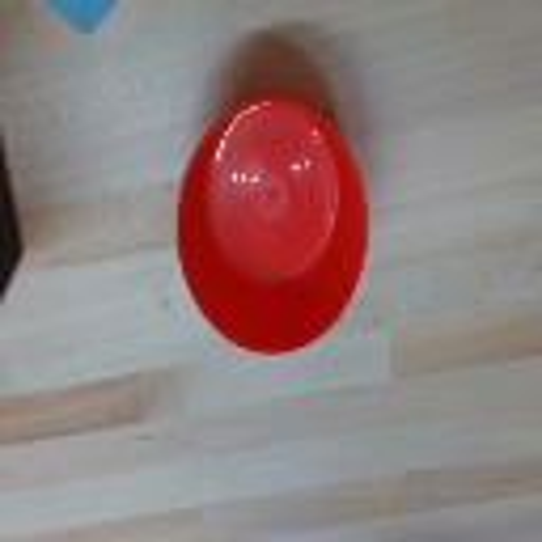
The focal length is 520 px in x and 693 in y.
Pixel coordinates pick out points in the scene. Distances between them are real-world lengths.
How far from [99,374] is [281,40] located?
219 millimetres

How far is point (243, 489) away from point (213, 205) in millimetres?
186

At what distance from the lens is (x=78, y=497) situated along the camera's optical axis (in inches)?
16.64

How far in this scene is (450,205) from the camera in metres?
0.34

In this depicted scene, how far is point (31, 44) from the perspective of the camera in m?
0.30

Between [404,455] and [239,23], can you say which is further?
[404,455]

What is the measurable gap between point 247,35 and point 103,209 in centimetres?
12.4

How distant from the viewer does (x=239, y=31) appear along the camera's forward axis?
11.98 inches

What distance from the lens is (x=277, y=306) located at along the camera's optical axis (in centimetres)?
34.6

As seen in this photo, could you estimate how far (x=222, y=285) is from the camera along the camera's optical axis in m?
0.34

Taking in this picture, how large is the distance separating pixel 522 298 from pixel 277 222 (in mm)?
179

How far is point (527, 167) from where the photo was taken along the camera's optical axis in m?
0.34

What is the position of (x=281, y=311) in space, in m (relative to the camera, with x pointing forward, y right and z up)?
(0.344, 0.006, -0.021)

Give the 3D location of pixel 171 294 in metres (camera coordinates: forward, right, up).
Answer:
(0.362, -0.069, -0.013)

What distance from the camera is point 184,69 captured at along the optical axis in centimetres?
31.1

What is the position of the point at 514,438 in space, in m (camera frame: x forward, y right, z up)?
(0.415, 0.191, -0.099)

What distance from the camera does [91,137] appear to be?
1.060 ft

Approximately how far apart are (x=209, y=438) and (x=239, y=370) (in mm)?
53

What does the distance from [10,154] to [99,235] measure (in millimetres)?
63
